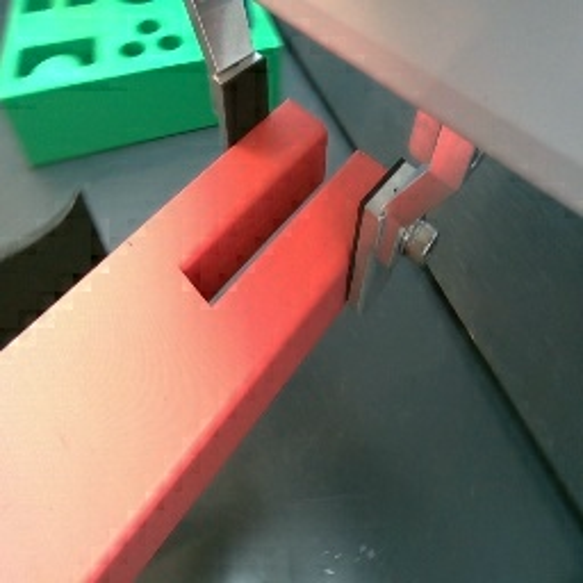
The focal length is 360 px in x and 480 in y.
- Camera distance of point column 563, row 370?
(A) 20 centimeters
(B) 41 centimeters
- A
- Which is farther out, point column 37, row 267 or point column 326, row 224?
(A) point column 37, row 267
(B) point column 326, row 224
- A
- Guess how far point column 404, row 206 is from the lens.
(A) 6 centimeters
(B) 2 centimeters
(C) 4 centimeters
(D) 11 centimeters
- D
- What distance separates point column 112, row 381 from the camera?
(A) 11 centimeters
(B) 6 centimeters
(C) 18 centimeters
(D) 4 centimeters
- A
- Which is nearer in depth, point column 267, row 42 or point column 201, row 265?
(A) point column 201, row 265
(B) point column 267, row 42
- A
